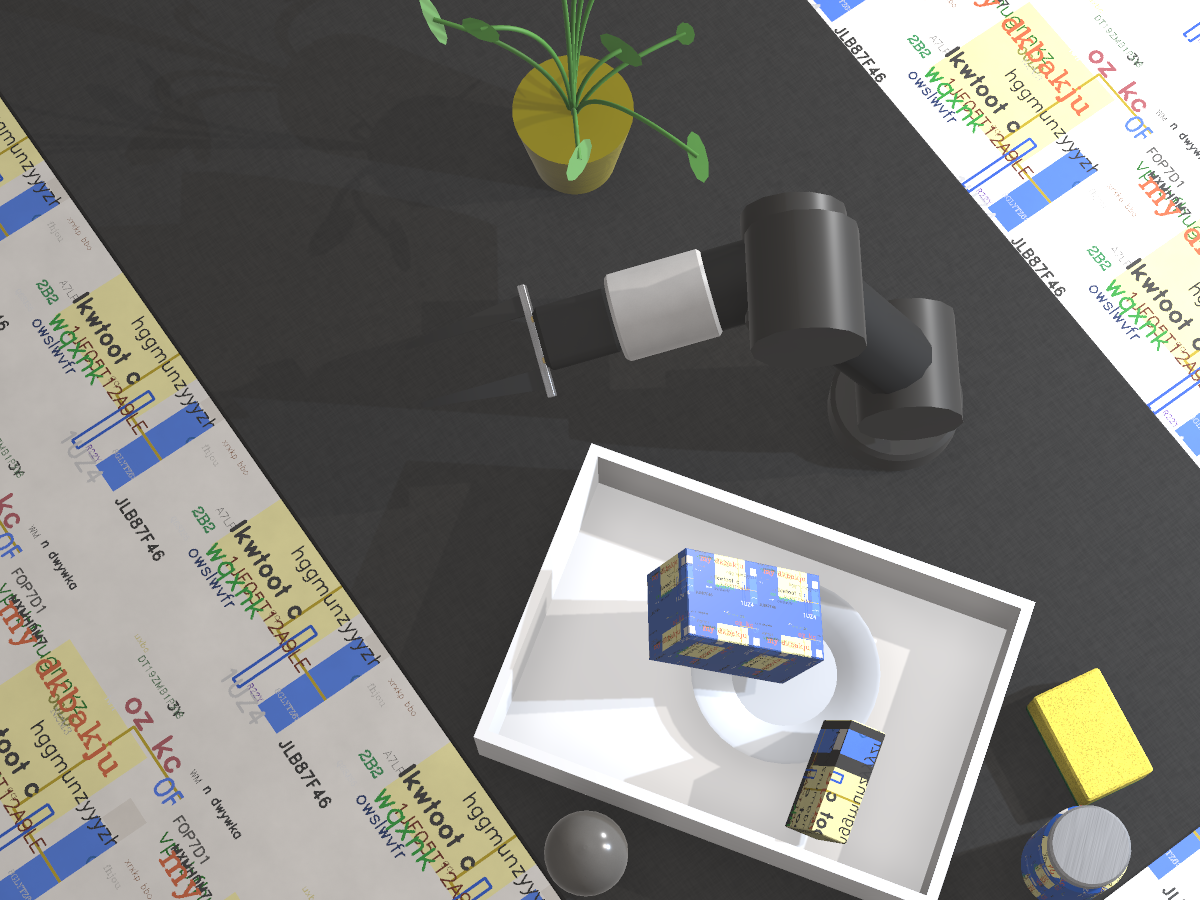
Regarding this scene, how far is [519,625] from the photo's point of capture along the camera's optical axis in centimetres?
179.5

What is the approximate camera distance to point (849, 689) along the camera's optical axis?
72.43 inches

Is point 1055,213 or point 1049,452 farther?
point 1055,213

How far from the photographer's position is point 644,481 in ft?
6.09

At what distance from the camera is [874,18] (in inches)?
109.32

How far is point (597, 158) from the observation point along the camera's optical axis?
6.240 feet

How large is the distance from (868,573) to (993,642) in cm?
11.8

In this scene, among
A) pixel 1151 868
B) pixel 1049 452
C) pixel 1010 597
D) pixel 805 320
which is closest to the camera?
pixel 805 320

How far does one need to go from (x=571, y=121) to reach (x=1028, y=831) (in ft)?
2.30

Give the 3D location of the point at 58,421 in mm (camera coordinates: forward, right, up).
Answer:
(2621, -631, 33)

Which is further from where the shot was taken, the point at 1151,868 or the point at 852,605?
the point at 1151,868

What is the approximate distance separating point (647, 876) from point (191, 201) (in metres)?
0.72

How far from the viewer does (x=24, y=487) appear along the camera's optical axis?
2.60 m

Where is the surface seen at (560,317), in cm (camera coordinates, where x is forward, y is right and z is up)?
(178.9, -3.1, 10.5)

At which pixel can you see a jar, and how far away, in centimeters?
(1076, 854), 169.0 centimeters

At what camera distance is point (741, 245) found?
177.2 cm

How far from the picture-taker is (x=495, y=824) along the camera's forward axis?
2470mm

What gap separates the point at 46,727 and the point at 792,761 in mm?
1041
